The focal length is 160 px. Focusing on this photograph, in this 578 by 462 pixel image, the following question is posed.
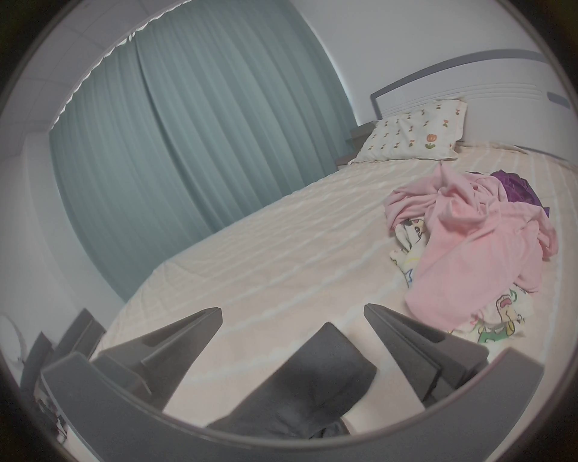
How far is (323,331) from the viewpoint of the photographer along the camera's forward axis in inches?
6.59

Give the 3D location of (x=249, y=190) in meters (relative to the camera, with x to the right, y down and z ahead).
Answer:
(-0.321, -0.337, 1.254)

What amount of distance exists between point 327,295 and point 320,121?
146.8cm

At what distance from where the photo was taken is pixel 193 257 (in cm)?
74.0

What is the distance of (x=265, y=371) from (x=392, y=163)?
0.89m

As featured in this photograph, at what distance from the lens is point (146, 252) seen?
1249 mm

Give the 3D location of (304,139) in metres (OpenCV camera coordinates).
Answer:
(0.138, -0.784, 1.211)

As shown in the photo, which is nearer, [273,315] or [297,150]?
[273,315]

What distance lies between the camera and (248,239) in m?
0.60

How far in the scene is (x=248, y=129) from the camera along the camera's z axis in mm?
1086

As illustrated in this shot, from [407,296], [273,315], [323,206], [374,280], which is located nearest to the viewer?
[407,296]

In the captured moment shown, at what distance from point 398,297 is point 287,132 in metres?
1.35

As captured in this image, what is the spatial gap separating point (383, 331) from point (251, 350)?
0.20m

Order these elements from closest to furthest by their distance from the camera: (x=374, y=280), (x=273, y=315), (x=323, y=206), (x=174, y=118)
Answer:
(x=374, y=280), (x=273, y=315), (x=323, y=206), (x=174, y=118)

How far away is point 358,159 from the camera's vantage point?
0.94 m

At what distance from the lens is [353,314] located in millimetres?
182

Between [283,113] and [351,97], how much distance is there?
649 mm

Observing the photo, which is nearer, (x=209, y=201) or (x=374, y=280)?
(x=374, y=280)

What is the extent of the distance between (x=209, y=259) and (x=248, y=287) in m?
0.35

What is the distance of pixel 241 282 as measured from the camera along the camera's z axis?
360 millimetres

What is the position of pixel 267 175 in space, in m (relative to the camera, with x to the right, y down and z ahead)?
(-0.170, -0.458, 1.247)

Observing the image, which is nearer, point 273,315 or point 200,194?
point 273,315

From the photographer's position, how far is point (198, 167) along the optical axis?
1099 millimetres
